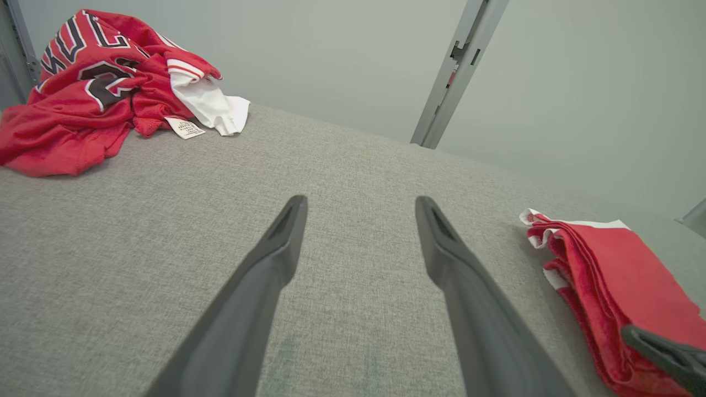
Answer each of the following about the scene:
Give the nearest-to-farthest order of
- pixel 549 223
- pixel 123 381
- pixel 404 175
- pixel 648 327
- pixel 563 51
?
1. pixel 123 381
2. pixel 648 327
3. pixel 549 223
4. pixel 404 175
5. pixel 563 51

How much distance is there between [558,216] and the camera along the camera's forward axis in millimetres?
333

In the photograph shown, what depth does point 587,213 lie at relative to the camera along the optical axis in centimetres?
37.2

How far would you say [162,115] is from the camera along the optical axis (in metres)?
0.271

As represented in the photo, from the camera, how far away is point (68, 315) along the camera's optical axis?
135 mm

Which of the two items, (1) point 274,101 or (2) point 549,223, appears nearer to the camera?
(2) point 549,223

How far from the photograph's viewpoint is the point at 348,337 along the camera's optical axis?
0.532 feet

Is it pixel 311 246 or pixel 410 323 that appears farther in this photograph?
pixel 311 246

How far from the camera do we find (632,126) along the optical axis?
675 mm

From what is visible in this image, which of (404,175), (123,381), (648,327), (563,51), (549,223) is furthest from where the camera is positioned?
(563,51)

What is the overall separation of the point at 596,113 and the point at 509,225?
0.628 m

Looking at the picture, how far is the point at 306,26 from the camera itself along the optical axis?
0.571 m

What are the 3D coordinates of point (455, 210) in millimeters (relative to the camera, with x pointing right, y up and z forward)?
(109, -23, 286)

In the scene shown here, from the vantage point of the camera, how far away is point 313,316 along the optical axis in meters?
0.167

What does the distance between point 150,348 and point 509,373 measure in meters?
0.168

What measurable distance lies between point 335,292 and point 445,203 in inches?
6.54

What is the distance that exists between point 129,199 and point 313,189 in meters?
0.146

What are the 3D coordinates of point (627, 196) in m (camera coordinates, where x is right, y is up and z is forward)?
(0.855, -0.022, 0.803)

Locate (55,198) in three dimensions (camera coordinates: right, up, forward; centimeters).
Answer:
(-22.0, -0.7, 18.6)

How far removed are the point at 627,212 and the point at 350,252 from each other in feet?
1.653

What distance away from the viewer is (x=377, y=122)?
69.5 cm

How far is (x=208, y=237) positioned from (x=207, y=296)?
0.046 metres

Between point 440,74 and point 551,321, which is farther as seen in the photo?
point 440,74
